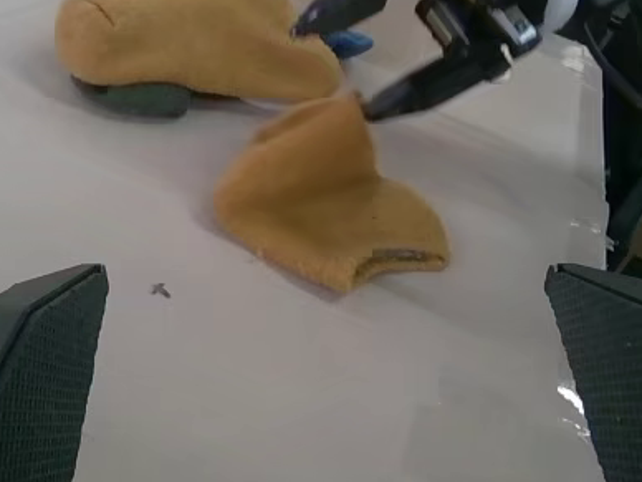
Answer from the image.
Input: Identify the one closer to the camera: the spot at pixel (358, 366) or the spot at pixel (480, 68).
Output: the spot at pixel (358, 366)
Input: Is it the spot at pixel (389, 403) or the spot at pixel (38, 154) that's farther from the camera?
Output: the spot at pixel (38, 154)
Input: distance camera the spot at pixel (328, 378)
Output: 24.3 centimetres
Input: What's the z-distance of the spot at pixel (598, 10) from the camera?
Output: 33.1 centimetres
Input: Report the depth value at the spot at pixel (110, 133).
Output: 32.1 centimetres
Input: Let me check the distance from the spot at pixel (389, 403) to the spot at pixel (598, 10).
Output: 22.5 centimetres
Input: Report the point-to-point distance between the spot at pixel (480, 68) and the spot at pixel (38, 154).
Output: 21.6 centimetres
